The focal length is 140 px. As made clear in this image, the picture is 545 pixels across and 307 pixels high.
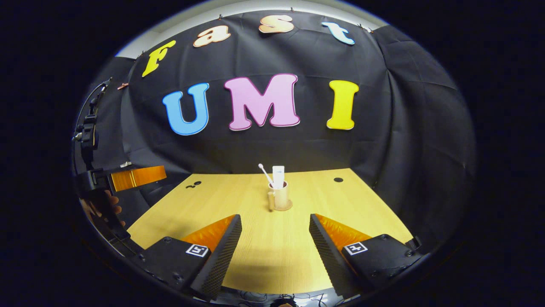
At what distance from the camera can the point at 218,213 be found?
1.562ft

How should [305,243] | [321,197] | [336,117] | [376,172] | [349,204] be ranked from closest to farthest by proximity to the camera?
[305,243]
[349,204]
[321,197]
[336,117]
[376,172]

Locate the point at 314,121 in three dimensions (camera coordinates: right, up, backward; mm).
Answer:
(213, 209, -657)

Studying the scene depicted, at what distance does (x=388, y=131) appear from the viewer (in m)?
0.614

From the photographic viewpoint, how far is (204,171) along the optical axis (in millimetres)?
826

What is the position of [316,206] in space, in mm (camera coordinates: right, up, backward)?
(175, -221, -498)

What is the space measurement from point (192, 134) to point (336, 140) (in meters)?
0.808

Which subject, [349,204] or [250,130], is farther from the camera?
[250,130]

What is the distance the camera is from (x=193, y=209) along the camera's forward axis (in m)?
0.485

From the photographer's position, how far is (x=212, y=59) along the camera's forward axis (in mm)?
488

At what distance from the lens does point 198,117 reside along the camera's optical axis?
0.633 meters

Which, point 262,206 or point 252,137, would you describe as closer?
point 262,206

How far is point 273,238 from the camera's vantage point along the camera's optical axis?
1.176 ft

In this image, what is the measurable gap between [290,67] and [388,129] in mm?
707

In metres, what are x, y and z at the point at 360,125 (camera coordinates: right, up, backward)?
(0.497, 0.202, -0.645)

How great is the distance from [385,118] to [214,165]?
1131 mm

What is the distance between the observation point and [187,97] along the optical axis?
570mm

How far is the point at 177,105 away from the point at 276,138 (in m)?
0.606

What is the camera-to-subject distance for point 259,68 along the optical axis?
530 millimetres

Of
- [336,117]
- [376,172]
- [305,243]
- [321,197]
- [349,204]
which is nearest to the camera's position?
[305,243]

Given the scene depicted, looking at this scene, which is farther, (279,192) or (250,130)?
(250,130)

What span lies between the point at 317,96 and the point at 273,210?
63.1cm

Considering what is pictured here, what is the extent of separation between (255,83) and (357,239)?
704mm
